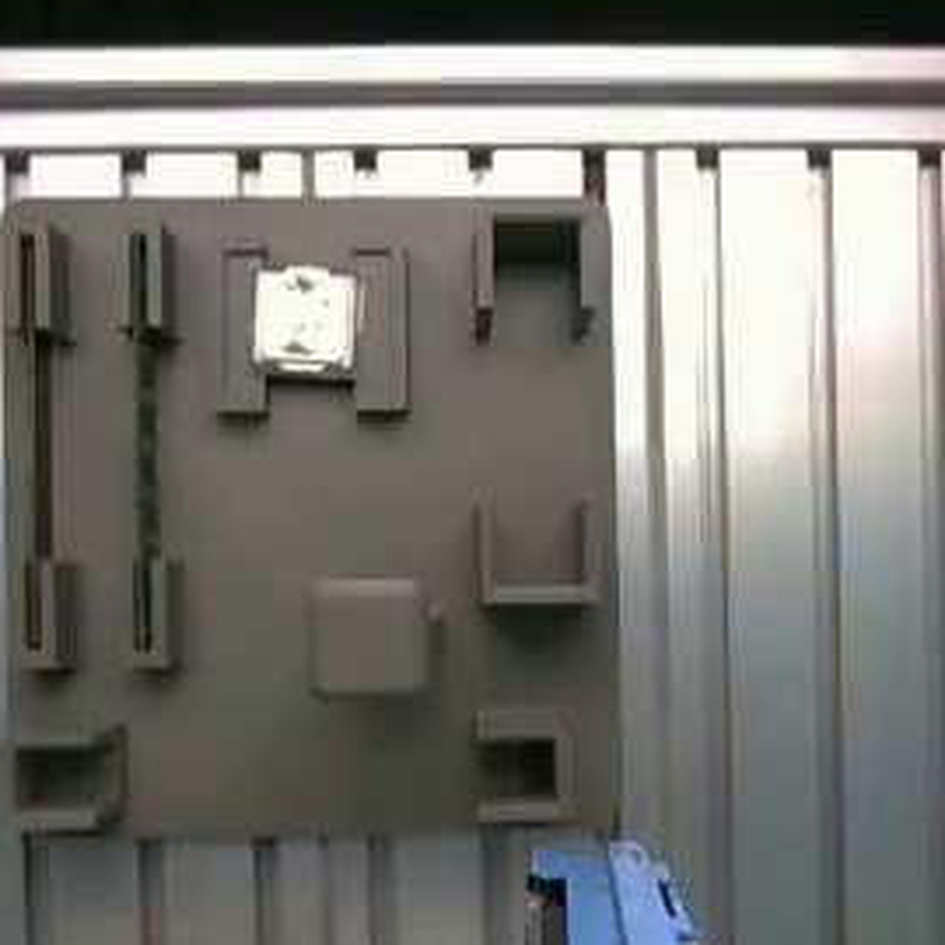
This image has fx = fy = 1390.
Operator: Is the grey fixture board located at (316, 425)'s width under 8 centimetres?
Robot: No
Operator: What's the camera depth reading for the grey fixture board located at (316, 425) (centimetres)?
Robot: 47 centimetres
